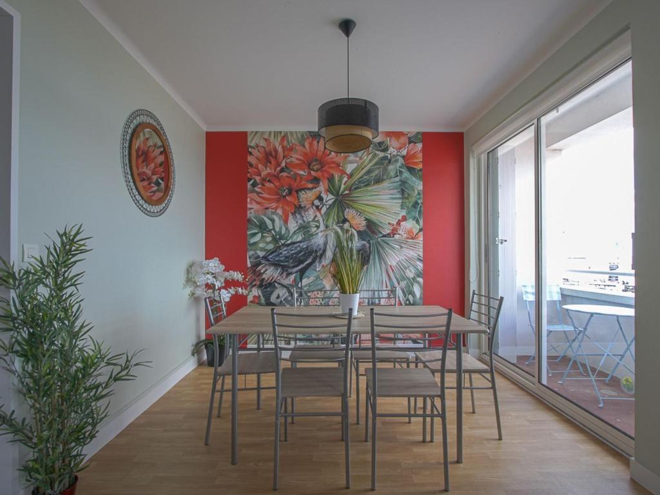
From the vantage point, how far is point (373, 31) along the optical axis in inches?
98.6

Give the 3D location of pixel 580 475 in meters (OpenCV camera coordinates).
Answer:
(1.34, 1.22, 2.00)

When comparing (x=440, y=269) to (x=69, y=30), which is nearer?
(x=69, y=30)

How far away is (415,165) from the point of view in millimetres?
4348

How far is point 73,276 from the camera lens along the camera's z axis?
5.40 ft

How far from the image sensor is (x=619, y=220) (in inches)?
89.3

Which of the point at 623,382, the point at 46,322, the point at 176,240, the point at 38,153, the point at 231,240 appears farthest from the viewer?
the point at 231,240

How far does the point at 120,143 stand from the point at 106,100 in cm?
28

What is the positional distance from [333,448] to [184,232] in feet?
8.04

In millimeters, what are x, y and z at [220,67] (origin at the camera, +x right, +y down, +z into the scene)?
(-870, -1429, 2982)

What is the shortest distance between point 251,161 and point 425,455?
340 cm

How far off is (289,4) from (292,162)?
2.13 metres

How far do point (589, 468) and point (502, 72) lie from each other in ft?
9.32

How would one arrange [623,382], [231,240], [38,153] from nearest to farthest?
[38,153] → [623,382] → [231,240]

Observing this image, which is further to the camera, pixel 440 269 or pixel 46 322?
pixel 440 269

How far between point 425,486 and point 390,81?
2.97 metres

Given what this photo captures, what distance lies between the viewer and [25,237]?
1742 millimetres

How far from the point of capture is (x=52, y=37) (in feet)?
6.34

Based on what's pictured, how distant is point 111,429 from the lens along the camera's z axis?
7.85 feet

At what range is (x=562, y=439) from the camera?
2375 millimetres

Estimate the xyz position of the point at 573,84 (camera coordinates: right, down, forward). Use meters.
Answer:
(1.65, -1.10, 2.53)

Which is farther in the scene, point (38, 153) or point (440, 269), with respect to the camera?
point (440, 269)

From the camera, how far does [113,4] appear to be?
88.0 inches
